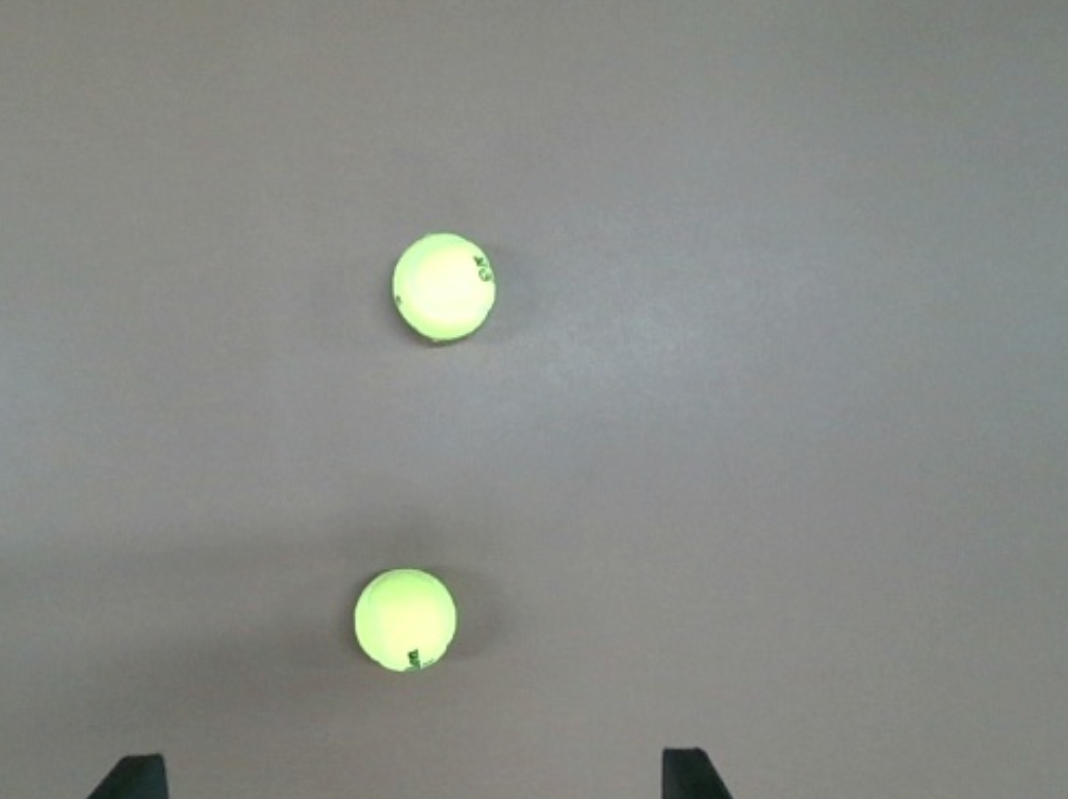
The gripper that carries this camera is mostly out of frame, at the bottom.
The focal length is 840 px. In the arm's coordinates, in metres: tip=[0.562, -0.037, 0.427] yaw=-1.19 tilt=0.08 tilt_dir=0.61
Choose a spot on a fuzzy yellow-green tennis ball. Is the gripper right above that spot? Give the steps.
Fuzzy yellow-green tennis ball: at (406, 609)
Spot straight below the gripper: (461, 522)
Offset right in the image ≈ -0.036 m
Offset up in the image ≈ -0.050 m
Image right, in the arm's axes = (cos(yaw), sin(yaw)) = (cos(-1.19), sin(-1.19)) = (0.372, -0.928)
Image up, in the arm's axes = (-sin(yaw), cos(yaw)) = (0.928, 0.372)
Move = offset right * image right + offset up * image up = -0.036 * (0.372, -0.928) + (-0.050) * (0.928, 0.372) = (-0.060, 0.015) m
New position = tip + move = (0.562, -0.037) + (-0.060, 0.015) = (0.502, -0.022) m
Length of the move = sqrt((-0.060)^2 + 0.015^2) = 0.062 m
Lined up (within 0.02 m)? 0.062 >= 0.02, so no
